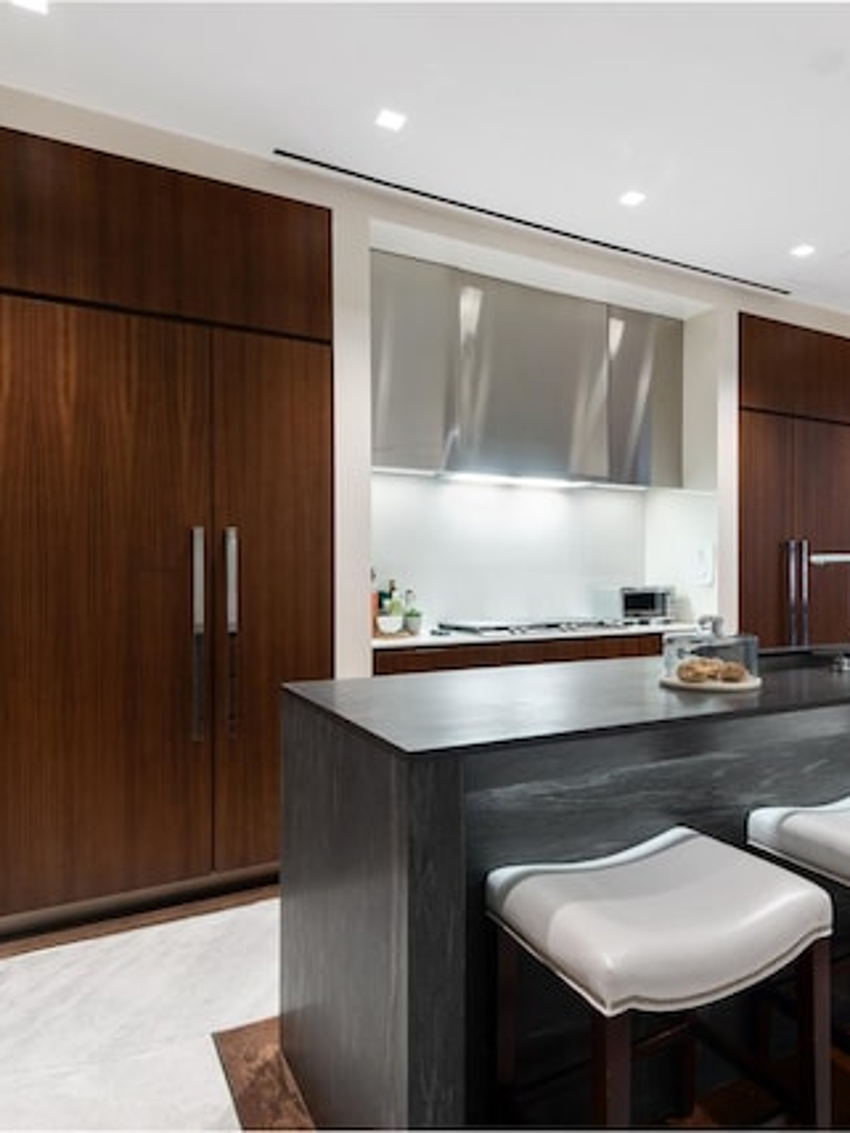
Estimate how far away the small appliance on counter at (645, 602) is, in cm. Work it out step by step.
Opposite edges: (619, 604), (671, 604)
Actual size ~ 28.8 cm
Size in pixels = 671 - 619 = 52 px
Focal length ~ 820 px
Distance from the camera = focal length * actual size / size in pixels = 820 * 28.8 / 52 = 454.2 cm
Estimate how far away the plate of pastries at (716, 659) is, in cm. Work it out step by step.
Opposite edges: (662, 654), (759, 654)
Actual size ~ 23.1 cm
Size in pixels = 759 - 662 = 97 px
Distance from the camera = focal length * actual size / size in pixels = 820 * 23.1 / 97 = 195.3 cm
